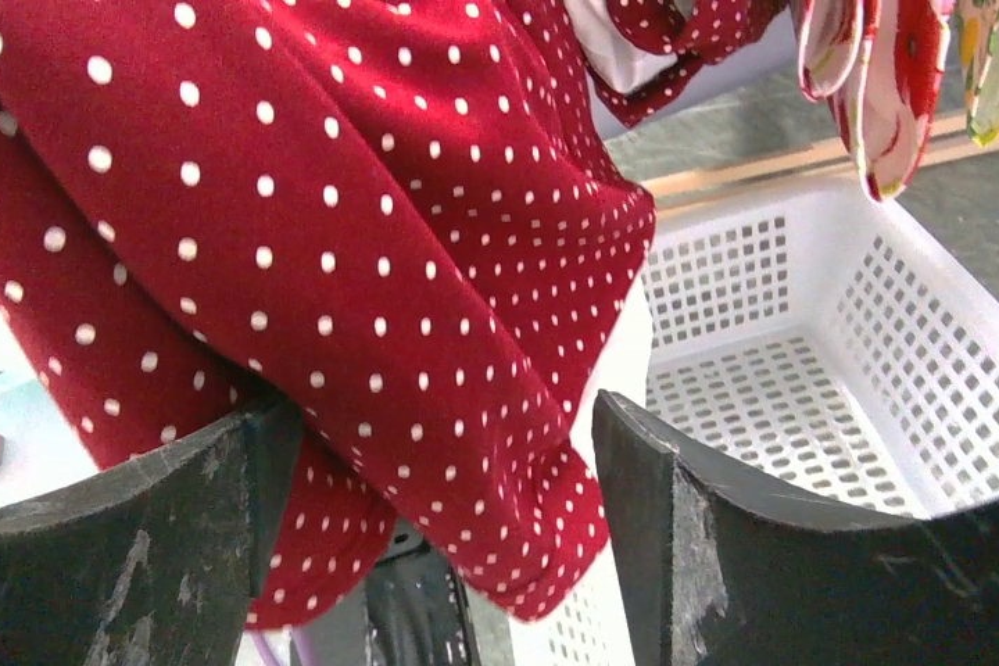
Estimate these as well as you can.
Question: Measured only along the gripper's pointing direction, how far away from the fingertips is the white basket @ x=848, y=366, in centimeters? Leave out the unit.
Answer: 15.3

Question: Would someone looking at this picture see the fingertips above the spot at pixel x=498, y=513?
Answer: yes

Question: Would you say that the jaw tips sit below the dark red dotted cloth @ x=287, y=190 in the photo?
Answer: yes

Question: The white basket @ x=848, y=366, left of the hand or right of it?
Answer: right

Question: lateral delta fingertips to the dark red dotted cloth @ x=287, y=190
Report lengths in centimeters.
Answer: left: 2.6

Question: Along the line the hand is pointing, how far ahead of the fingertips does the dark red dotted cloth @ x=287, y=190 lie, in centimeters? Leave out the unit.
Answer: 0.6

